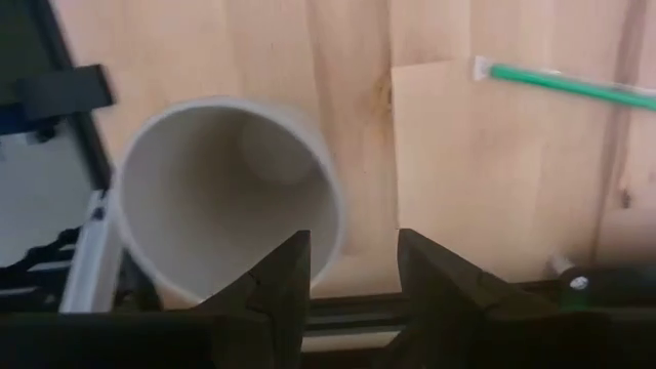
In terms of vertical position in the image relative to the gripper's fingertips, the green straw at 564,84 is further up.
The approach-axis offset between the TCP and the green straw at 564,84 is 11.1 centimetres.
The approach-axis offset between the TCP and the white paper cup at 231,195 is 8.4 centimetres.
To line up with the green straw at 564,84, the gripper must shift right.
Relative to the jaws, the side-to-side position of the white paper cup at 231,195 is 6.6 centimetres to the left.
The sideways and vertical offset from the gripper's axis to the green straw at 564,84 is 13.2 centimetres to the right and 4.4 centimetres up.
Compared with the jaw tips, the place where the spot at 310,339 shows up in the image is lower.
